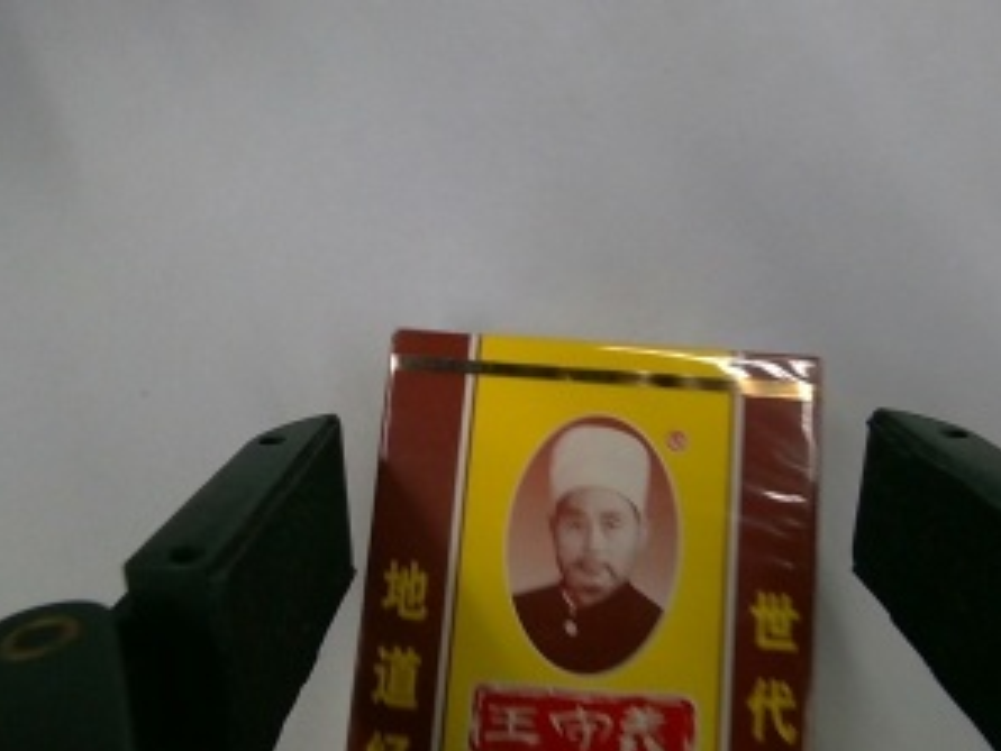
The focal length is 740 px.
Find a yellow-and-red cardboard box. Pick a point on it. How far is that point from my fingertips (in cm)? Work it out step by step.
Where the fingertips would meet: at (599, 446), depth: about 11.2 cm
Yellow-and-red cardboard box: at (497, 725), depth: about 9.3 cm
Forward = object depth - fingertip depth = 9.3 - 11.2 = -1.9 cm
Right of the fingertips: about -1.4 cm
Down from the fingertips: about 3.5 cm
Straight-line distance = sqrt(forward^2 + right^2 + down^2) = sqrt((-1.9)^2 + (-1.4)^2 + 3.5^2) = 4.2 cm
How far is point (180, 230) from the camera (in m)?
0.13
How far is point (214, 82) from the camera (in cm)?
13.4
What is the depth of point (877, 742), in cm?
11.4
